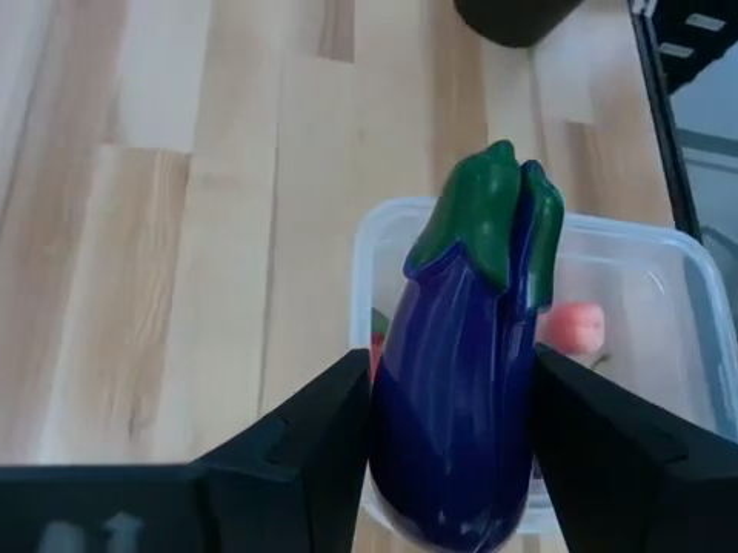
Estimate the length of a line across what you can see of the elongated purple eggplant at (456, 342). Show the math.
Physical size ≈ 2.7 cm
Endpoints: (388, 334), (533, 353)
Size in pixels = √((533 − 388)² + (353 − 334)²) = 146 px
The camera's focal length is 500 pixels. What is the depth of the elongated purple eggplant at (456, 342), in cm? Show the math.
Depth = focal length × physical size / size in pixels = 500 × 2.7 / 146 = 9.2 cm
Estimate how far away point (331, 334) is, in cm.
25.6
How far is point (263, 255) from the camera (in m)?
0.259
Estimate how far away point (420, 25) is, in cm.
34.0
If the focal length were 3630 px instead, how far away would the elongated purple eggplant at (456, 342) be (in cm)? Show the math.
Depth = focal length × physical size / size in pixels = 3630 × 2.7 / 146 = 67.1 cm
